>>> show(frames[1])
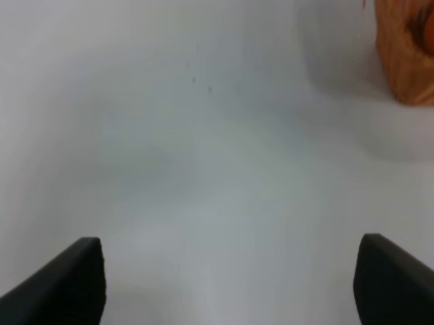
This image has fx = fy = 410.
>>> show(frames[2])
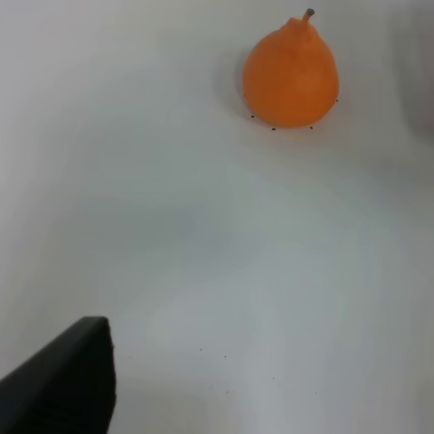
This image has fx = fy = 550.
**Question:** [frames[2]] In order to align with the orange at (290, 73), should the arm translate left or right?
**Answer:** Right.

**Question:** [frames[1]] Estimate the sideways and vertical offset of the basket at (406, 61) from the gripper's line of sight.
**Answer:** 18.5 cm to the right / 0.8 cm up.

